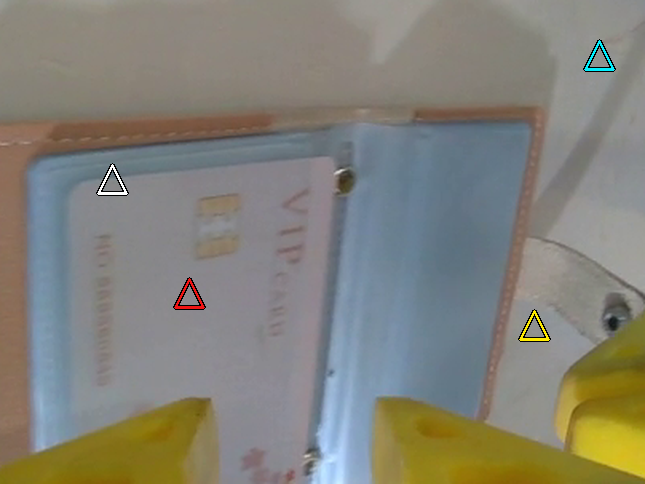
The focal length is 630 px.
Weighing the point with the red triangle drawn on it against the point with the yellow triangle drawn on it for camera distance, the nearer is the point with the red triangle drawn on it.
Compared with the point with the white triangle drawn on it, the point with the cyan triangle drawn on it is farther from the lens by eleven centimetres.
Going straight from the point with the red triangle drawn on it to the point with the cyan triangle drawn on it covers sixteen centimetres.
